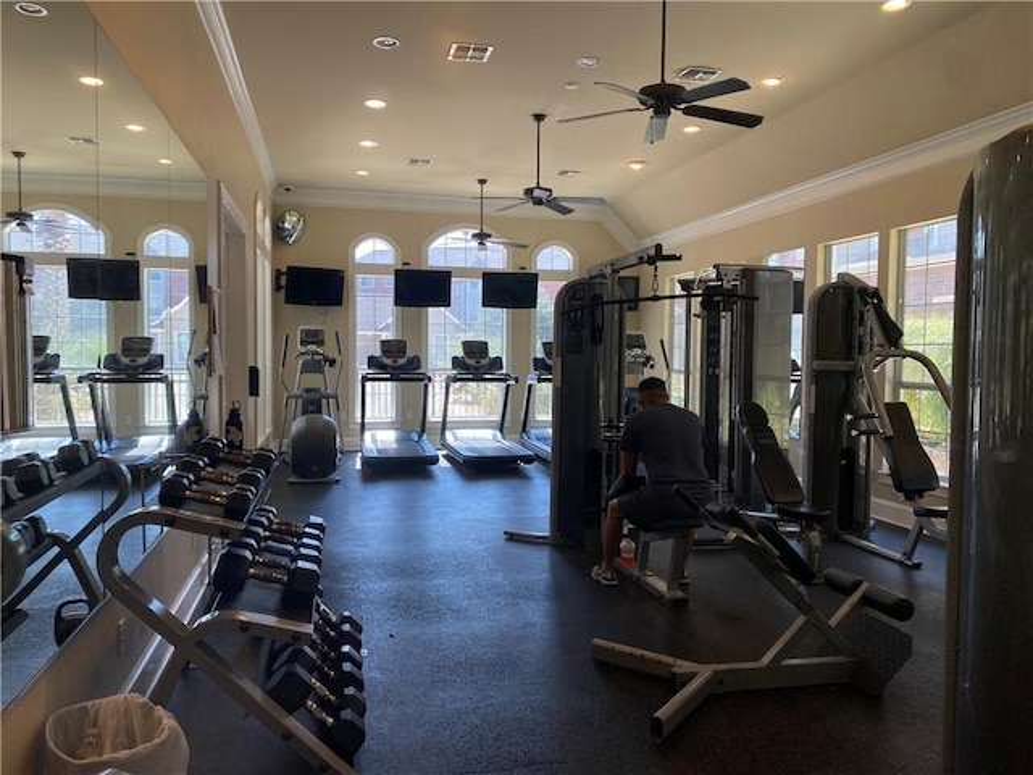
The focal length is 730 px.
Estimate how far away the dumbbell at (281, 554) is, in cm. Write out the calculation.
Edge pixels: (230, 547), (317, 552)
Real size ≈ 34.5 cm
Size in the image = √((317 - 230)² + (552 - 547)²) = 87 px
Depth = focal length × real size / size in the image = 730 × 34.5 / 87 = 289.5 cm
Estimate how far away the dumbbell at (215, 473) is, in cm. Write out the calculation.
Edge pixels: (175, 465), (265, 482)
Real size ≈ 32.1 cm
Size in the image = √((265 - 175)² + (482 - 465)²) = 92 px
Depth = focal length × real size / size in the image = 730 × 32.1 / 92 = 254.7 cm
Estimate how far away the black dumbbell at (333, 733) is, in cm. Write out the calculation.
Edge pixels: (307, 701), (362, 746)
Real size ≈ 24.1 cm
Size in the image = √((362 - 307)² + (746 - 701)²) = 71 px
Depth = focal length × real size / size in the image = 730 × 24.1 / 71 = 247.8 cm
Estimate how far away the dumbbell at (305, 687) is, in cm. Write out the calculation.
Edge pixels: (272, 677), (363, 714)
Real size ≈ 33.9 cm
Size in the image = √((363 - 272)² + (714 - 677)²) = 98 px
Depth = focal length × real size / size in the image = 730 × 33.9 / 98 = 252.5 cm
